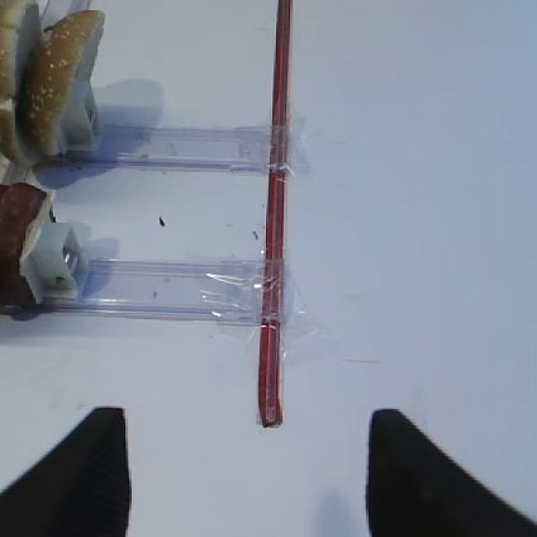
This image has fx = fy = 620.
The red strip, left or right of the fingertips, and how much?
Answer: right by 1.1cm
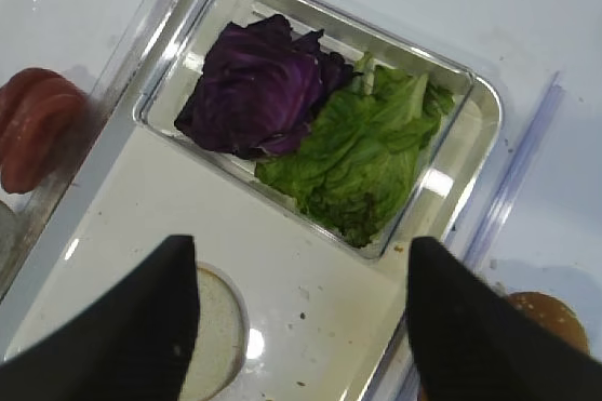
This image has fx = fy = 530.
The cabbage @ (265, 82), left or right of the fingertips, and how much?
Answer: left by 2.5cm
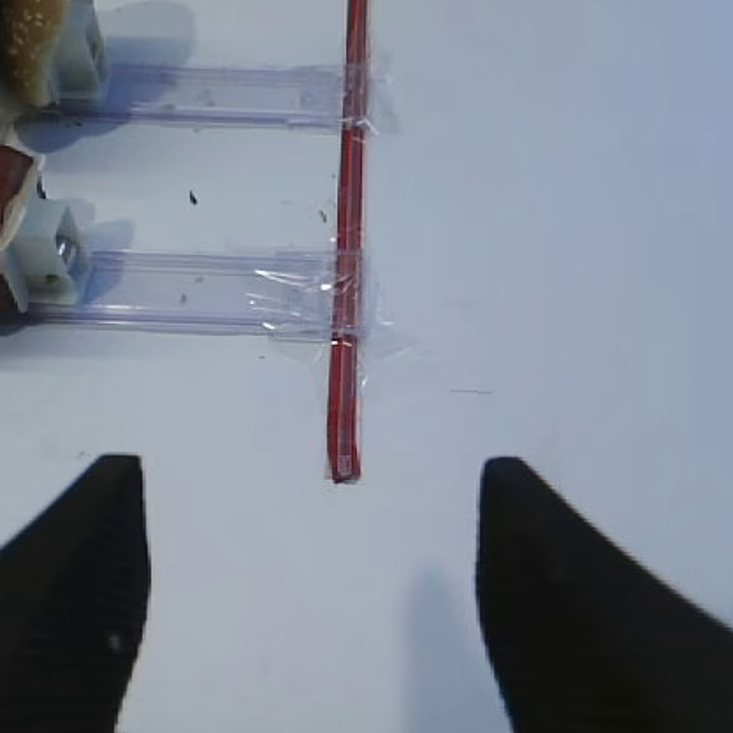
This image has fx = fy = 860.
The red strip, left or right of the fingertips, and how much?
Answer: right by 1.8cm
